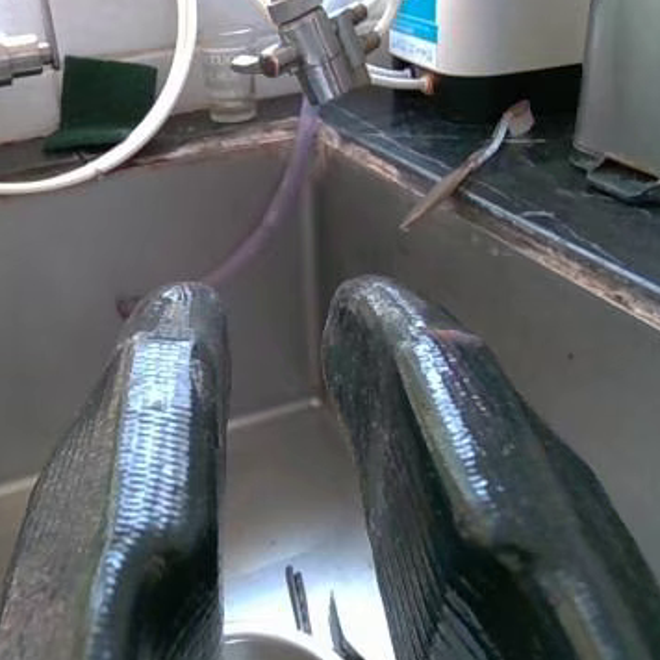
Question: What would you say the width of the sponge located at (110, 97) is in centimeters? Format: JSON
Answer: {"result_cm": 5.6}

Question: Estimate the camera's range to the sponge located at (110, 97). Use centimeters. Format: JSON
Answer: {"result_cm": 49.3}

